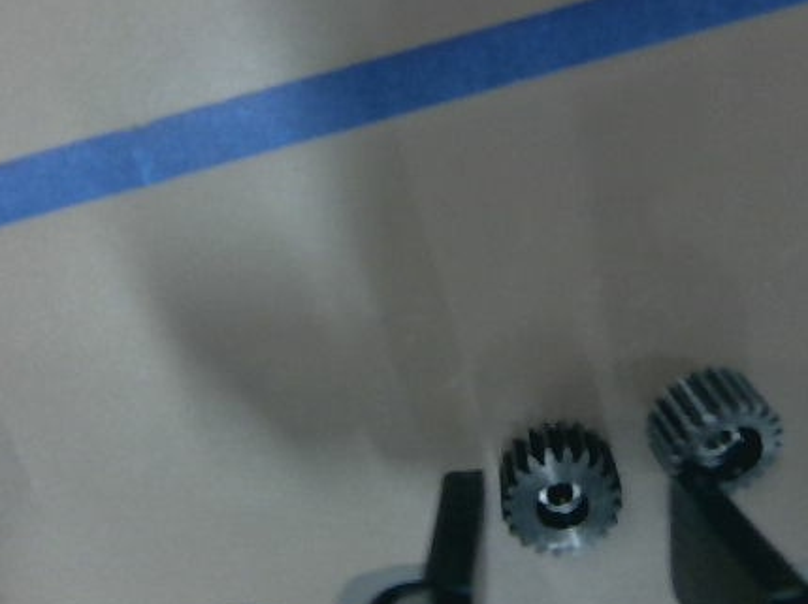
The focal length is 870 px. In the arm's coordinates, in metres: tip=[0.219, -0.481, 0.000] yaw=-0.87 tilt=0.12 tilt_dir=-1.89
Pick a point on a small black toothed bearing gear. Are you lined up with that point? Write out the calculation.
Small black toothed bearing gear: at (560, 484)
Going straight down, the gripper lands at: (585, 523)
Offset right in the picture: about -0.004 m
Offset up in the picture: about 0.009 m
Picture right, in the arm's axes = (cos(yaw), sin(yaw)) = (cos(-0.87), sin(-0.87)) = (0.645, -0.764)
Picture up, in the arm's axes = (-sin(yaw), cos(yaw)) = (0.764, 0.645)
Move = offset right * picture right + offset up * picture up = -0.004 * (0.645, -0.764) + 0.009 * (0.764, 0.645) = (0.004, 0.009) m
Target = tip + move = (0.219, -0.481) + (0.004, 0.009) = (0.223, -0.472) m
Length of the move = sqrt(0.004^2 + 0.009^2) = 0.010 m
Lined up (within 0.02 m)? 0.010 < 0.02, so yes
